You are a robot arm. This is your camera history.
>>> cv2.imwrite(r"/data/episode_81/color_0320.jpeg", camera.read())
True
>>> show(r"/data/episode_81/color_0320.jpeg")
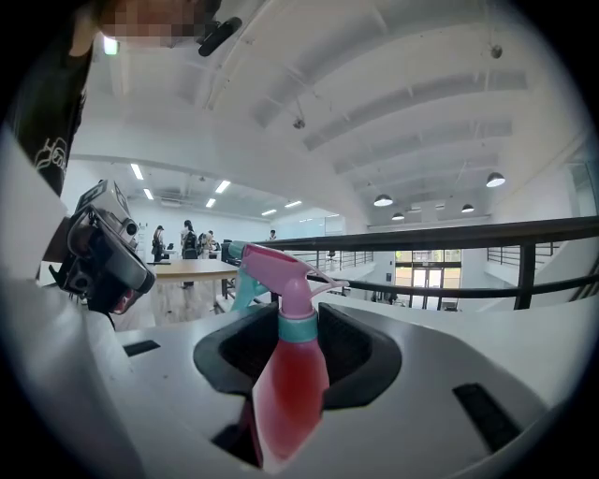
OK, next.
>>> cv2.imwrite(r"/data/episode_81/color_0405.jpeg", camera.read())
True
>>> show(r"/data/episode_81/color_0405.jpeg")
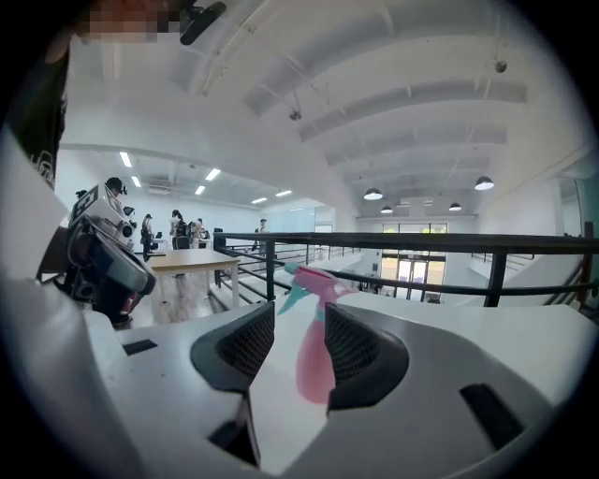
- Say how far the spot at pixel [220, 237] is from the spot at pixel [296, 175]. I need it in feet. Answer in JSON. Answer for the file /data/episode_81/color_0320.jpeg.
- {"answer_ft": 18.8}
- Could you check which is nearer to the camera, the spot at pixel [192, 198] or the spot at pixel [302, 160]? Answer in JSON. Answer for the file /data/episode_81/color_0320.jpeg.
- {"answer": "spot at pixel [302, 160]"}
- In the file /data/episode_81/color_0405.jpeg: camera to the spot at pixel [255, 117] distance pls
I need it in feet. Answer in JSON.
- {"answer_ft": 8.6}
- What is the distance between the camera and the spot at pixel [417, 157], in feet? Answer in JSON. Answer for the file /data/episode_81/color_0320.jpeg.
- {"answer_ft": 11.1}
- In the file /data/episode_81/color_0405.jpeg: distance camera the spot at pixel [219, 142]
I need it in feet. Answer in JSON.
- {"answer_ft": 7.3}
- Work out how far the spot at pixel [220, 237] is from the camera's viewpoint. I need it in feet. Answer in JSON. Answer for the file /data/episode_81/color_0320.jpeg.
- {"answer_ft": 23.5}
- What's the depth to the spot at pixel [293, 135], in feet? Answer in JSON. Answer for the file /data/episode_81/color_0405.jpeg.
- {"answer_ft": 11.5}
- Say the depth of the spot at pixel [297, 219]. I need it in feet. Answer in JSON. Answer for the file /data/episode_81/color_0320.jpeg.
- {"answer_ft": 23.0}
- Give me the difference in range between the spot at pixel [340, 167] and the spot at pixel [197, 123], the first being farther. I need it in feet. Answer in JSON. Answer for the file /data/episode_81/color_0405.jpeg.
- {"answer_ft": 11.0}
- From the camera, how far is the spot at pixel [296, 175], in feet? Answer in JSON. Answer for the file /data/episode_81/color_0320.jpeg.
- {"answer_ft": 12.1}
